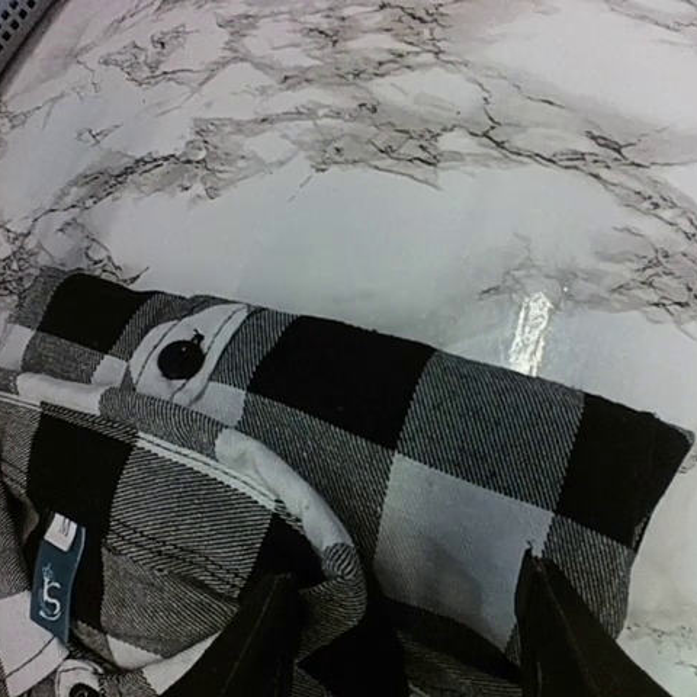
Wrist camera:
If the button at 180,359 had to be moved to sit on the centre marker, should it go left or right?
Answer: right
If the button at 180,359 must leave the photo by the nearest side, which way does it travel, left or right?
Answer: left
